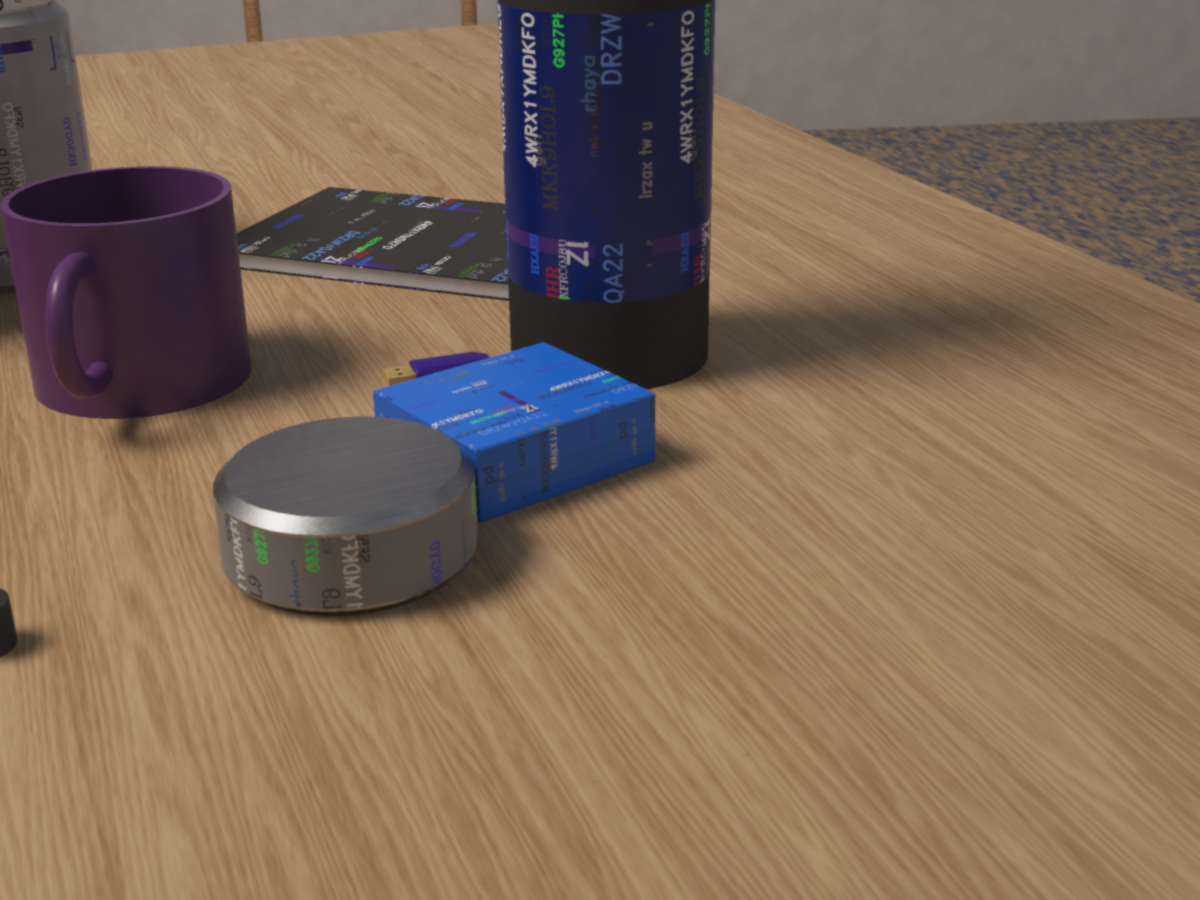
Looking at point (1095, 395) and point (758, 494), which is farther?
point (1095, 395)

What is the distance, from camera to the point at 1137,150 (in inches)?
153.63

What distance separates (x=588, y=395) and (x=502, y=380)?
3.6cm

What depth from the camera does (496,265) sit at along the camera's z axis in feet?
2.545

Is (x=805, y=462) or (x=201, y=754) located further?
(x=805, y=462)

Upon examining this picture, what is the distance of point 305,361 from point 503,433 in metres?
0.176

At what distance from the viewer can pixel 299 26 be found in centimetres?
390.4

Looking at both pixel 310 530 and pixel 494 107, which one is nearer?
pixel 310 530

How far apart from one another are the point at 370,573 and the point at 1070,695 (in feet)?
0.693

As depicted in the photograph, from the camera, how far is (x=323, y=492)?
0.486 metres

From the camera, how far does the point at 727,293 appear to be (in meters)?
0.762

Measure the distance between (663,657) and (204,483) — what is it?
8.12 inches

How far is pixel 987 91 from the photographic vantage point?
163.14 inches

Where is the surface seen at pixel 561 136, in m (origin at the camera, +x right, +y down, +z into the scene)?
(-0.015, -0.124, 0.607)

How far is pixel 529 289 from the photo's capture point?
64.5 cm

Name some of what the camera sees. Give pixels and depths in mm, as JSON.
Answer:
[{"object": "mug", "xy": [129, 290], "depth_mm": 607}, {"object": "box", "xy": [531, 423], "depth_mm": 549}]

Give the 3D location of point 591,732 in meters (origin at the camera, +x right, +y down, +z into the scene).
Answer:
(-0.002, 0.078, 0.427)

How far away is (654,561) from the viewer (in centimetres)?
51.5
